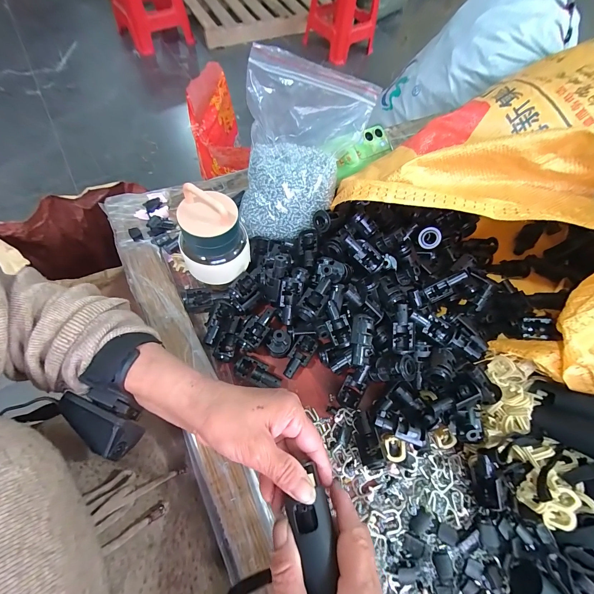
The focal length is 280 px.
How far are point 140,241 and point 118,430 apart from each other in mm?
245

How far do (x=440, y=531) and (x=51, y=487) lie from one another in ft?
1.054

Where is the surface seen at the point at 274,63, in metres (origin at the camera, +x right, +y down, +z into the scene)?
(-0.023, -0.239, 0.289)

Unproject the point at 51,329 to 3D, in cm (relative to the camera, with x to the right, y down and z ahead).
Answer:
(-19.1, 2.6, 22.1)

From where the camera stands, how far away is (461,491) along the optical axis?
29.4cm

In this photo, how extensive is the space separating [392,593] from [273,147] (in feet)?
1.571

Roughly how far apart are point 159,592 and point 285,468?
14.4cm

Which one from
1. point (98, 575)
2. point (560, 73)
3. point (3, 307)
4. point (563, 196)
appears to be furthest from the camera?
point (560, 73)

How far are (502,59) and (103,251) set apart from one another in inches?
44.02

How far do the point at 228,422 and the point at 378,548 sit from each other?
0.683ft

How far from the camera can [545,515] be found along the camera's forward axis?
270 mm

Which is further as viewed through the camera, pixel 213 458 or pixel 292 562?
pixel 213 458

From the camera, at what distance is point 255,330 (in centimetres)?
32.7

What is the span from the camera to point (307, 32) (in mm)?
2032

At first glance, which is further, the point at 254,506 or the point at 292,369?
the point at 292,369

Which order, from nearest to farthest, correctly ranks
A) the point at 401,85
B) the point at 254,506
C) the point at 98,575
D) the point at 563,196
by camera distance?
the point at 98,575
the point at 254,506
the point at 563,196
the point at 401,85

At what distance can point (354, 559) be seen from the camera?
17.4 centimetres

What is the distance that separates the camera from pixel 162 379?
20.8 centimetres

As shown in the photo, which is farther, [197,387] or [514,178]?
[514,178]

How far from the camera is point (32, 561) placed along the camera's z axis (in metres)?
0.143

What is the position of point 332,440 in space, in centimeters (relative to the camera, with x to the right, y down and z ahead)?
(3.9, 15.5, 30.6)

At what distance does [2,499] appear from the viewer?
15.0 cm

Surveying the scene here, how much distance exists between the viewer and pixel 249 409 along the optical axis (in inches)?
7.90
